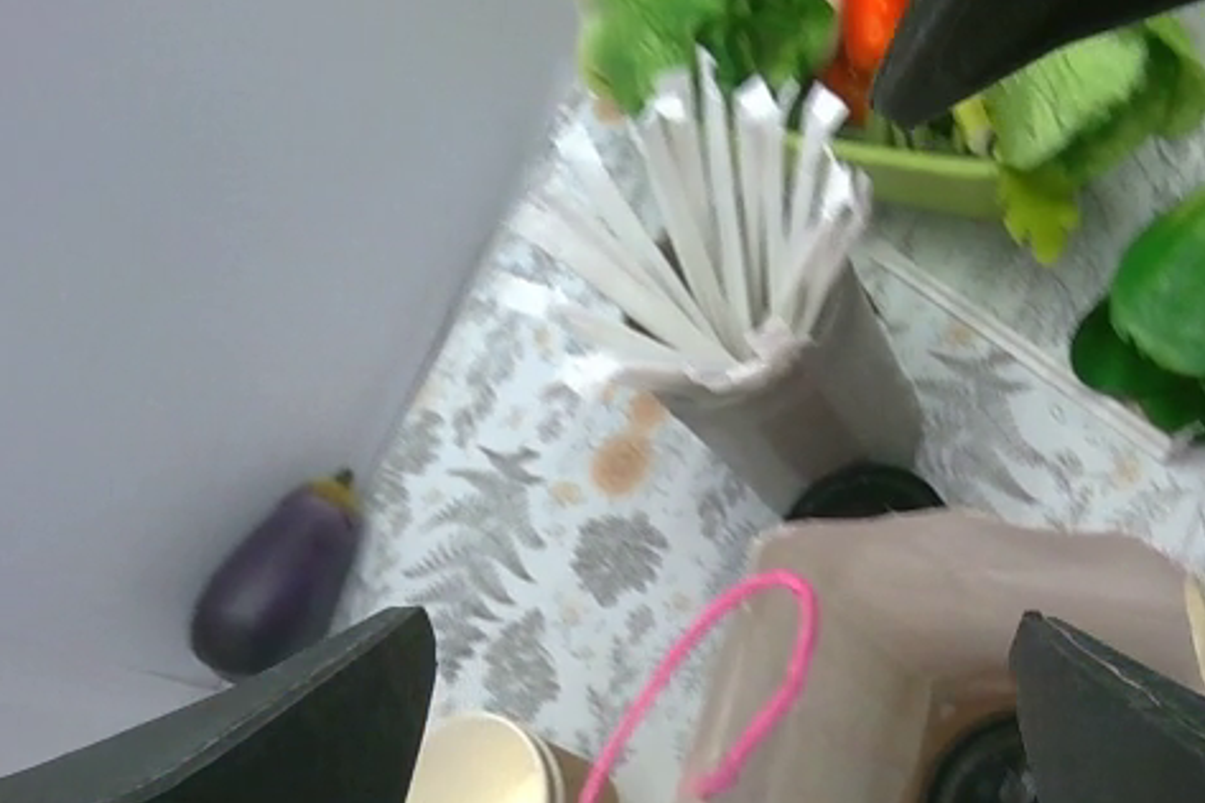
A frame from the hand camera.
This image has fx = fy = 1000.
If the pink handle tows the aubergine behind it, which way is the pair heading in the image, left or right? right
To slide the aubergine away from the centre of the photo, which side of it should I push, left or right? right
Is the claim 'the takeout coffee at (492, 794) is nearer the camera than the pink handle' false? yes
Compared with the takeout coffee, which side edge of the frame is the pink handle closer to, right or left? right
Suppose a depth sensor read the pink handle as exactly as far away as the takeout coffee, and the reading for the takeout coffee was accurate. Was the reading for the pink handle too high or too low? too high
